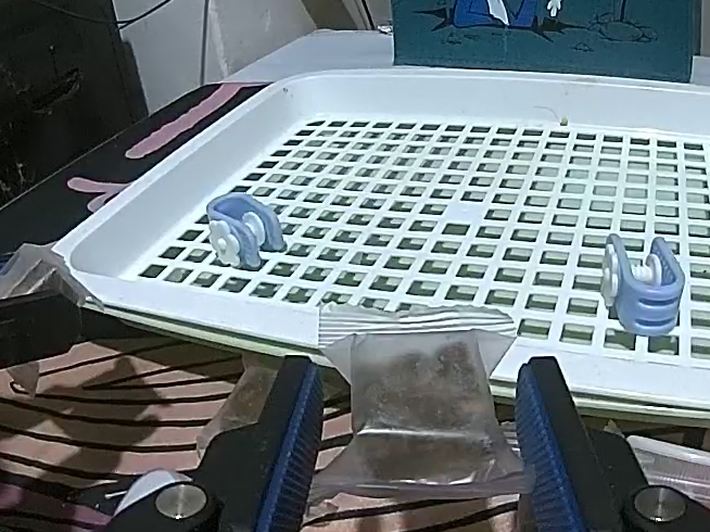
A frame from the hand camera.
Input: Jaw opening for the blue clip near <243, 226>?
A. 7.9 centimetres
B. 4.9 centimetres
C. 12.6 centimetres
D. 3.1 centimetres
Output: D
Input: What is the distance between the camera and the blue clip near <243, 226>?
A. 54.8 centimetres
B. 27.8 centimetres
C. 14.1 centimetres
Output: B
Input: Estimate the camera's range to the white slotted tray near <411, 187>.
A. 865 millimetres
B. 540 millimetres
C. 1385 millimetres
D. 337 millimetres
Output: D
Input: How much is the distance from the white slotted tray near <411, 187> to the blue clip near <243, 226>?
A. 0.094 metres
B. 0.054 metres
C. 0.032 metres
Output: A
